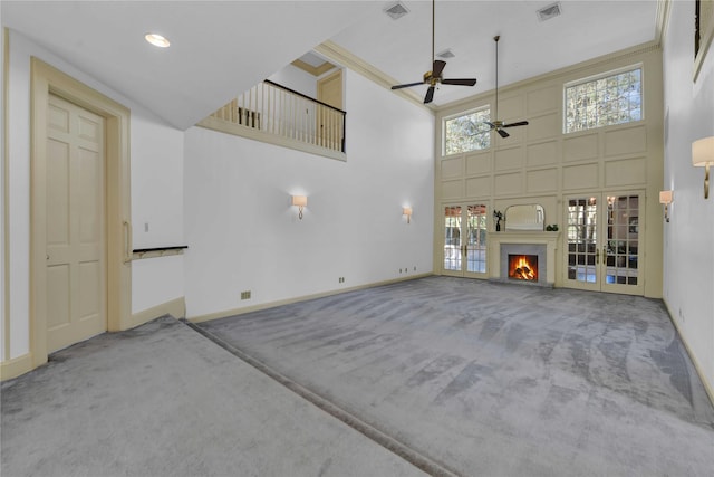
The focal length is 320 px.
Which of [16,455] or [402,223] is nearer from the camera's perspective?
[16,455]

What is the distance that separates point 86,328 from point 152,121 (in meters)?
2.41

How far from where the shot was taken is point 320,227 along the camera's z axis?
603 centimetres

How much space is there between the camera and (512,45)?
6293 mm

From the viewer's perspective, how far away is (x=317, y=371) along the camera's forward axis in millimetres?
2758

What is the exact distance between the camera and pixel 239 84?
9.48ft

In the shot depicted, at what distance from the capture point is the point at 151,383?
7.65 feet

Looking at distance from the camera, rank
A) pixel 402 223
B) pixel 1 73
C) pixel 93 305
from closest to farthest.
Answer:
pixel 1 73
pixel 93 305
pixel 402 223

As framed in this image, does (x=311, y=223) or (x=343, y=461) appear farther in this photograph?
(x=311, y=223)

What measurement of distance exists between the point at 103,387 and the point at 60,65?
105 inches

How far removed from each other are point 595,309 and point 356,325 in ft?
12.9

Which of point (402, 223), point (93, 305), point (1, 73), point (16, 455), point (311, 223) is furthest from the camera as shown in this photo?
point (402, 223)

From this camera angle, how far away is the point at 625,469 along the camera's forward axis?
1610 mm

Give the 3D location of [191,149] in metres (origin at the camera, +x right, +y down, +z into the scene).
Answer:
(-2.27, -1.22, 4.34)

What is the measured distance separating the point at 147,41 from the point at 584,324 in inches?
220

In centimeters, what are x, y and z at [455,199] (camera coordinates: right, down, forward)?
(277, -110, 890)

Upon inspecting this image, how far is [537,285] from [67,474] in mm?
8030

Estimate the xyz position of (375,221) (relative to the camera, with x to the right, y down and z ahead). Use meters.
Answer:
(0.42, -0.38, 7.29)

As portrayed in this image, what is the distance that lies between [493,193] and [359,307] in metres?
5.23

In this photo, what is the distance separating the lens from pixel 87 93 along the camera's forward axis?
3.00 metres

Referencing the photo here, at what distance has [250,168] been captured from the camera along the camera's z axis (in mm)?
4961

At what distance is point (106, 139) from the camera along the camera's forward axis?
11.2 ft

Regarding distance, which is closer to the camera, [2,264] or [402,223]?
[2,264]
